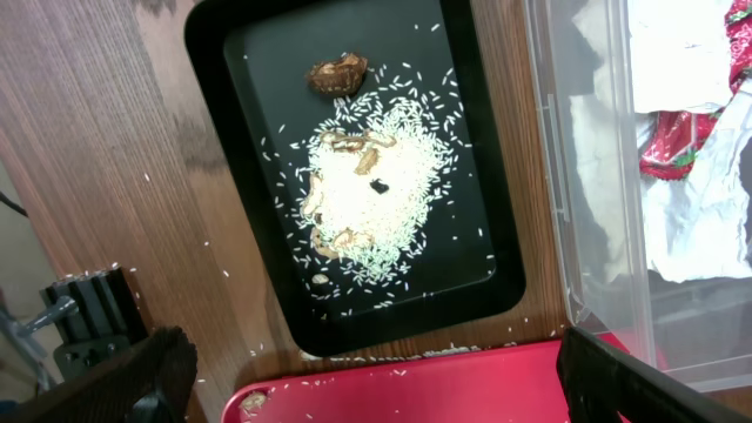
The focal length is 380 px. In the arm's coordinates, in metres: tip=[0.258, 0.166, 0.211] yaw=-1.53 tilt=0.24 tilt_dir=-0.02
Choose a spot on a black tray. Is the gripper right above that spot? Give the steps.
Black tray: pixel (256, 41)
Spot straight below the gripper: (371, 196)
Error right in the image ≈ -0.086 m
Error up in the image ≈ 0.117 m
Image right, in the arm's axes = (cos(yaw), sin(yaw)) = (cos(-1.53), sin(-1.53)) = (0.041, -0.999)
Image up, in the arm's axes = (-sin(yaw), cos(yaw)) = (0.999, 0.041)
Move = error right × image right + error up × image up = -0.086 × (0.041, -0.999) + 0.117 × (0.999, 0.041) = (0.113, 0.091) m
New position = tip + move = (0.258, 0.166) + (0.113, 0.091) = (0.371, 0.257) m
Length of the move = √(0.113² + 0.091²) = 0.145 m
Lined up (within 0.02 m)? 0.145 ≥ 0.02, so no
